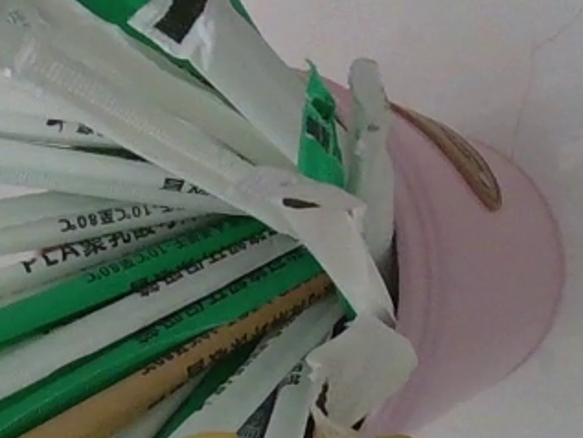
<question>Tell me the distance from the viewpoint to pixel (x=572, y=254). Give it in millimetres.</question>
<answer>It's 267 mm away.</answer>
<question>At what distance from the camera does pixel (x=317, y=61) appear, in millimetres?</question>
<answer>Somewhere near 322 mm.</answer>
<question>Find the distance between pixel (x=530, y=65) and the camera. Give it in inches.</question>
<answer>Its depth is about 10.8 in.</answer>
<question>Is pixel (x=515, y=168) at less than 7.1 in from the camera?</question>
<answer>no</answer>
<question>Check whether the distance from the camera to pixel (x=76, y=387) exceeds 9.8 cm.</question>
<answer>yes</answer>
